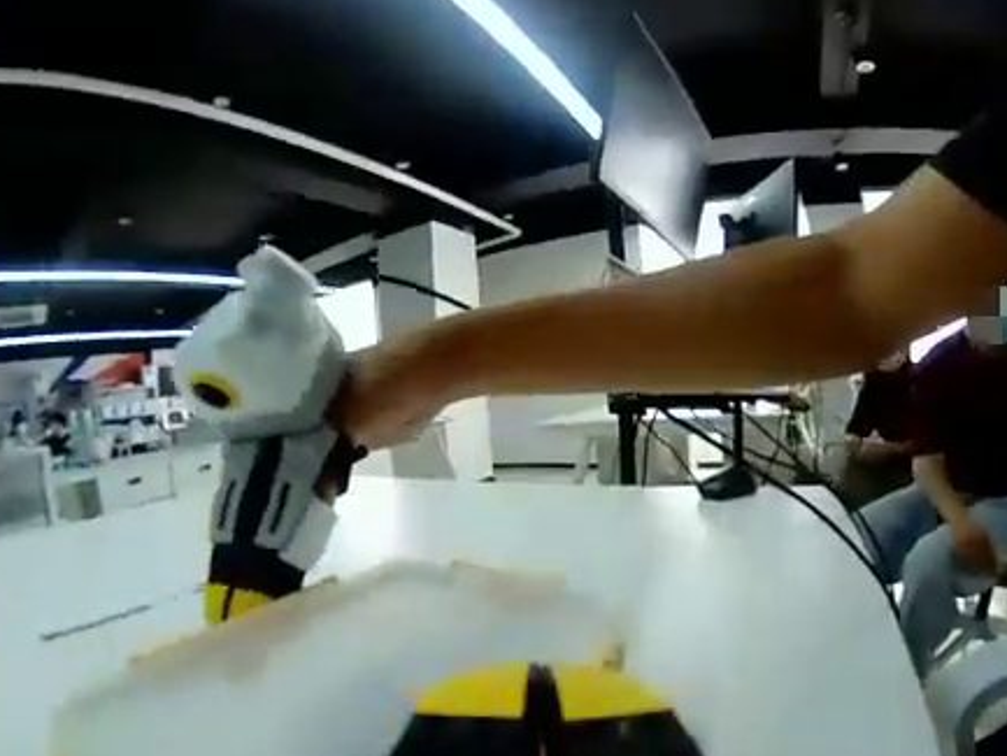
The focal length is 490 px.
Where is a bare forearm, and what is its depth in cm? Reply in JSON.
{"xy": [763, 315], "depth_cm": 22.8}
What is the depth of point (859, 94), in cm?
243.4
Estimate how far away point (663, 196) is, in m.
0.904
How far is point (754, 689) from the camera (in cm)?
21.8
